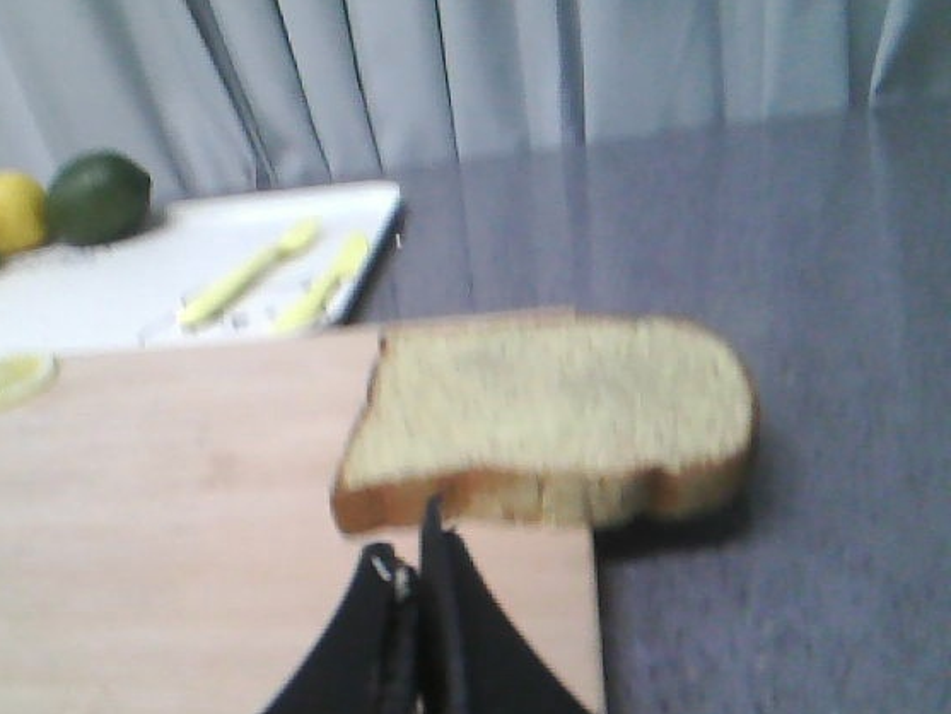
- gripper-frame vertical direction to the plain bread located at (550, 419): down
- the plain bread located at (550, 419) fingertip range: 18 centimeters
